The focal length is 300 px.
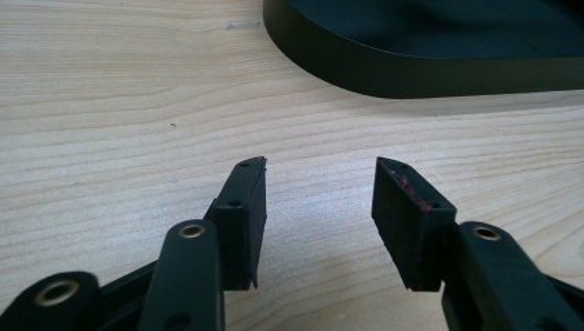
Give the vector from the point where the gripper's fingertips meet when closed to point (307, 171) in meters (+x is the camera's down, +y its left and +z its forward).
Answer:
(-0.005, 0.002, 0.028)

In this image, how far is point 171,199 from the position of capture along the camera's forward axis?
4.87 inches

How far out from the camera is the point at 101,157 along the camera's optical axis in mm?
129

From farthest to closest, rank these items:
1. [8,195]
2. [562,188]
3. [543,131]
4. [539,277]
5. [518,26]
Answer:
[518,26] > [543,131] > [562,188] > [8,195] > [539,277]

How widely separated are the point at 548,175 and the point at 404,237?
138 millimetres

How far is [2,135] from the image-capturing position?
0.13m

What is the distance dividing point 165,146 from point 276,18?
0.10 meters

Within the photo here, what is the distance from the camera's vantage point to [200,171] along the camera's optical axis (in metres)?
0.13

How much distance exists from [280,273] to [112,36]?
0.535 feet

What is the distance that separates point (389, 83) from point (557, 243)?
0.11 meters

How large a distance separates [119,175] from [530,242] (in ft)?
0.61

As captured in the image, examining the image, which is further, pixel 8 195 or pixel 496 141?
pixel 496 141

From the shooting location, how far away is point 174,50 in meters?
0.17

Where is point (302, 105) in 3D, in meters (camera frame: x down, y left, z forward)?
(-0.033, -0.005, 0.164)

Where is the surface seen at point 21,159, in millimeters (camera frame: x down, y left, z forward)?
(-3, 113, 123)

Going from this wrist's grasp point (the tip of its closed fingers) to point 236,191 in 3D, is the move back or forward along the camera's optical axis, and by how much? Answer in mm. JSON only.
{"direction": "back", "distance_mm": 34}

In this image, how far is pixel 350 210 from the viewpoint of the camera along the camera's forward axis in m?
0.13

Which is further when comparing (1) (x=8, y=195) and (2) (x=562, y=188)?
(2) (x=562, y=188)

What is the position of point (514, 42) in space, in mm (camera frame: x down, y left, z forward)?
(-97, -174, 232)

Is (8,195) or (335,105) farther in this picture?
(335,105)

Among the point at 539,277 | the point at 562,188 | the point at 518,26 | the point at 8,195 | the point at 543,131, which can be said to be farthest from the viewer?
the point at 518,26

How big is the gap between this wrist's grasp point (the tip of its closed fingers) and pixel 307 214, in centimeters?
2.1

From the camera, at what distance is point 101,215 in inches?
4.55

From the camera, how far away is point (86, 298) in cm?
5.1

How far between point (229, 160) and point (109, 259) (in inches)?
2.37

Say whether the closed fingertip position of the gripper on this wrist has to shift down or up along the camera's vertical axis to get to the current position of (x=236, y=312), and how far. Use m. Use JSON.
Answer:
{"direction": "down", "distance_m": 0.044}

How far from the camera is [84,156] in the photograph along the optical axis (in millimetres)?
128
